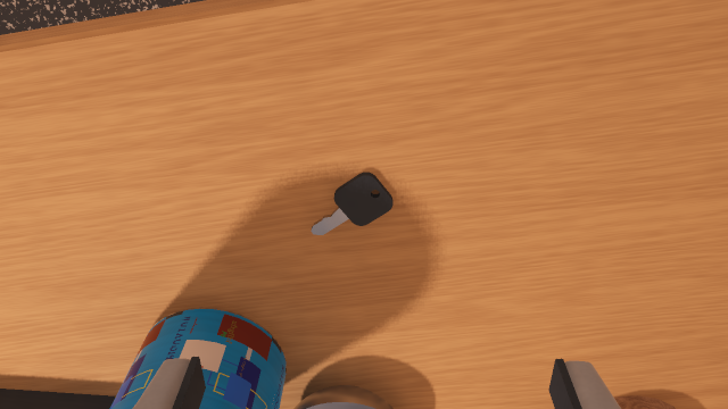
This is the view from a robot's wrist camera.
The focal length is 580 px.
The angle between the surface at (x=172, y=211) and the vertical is 90°.
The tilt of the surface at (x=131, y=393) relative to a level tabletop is 89°.
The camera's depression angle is 59°.
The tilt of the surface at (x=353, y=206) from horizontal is 0°.
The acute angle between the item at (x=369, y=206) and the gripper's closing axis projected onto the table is 36°.
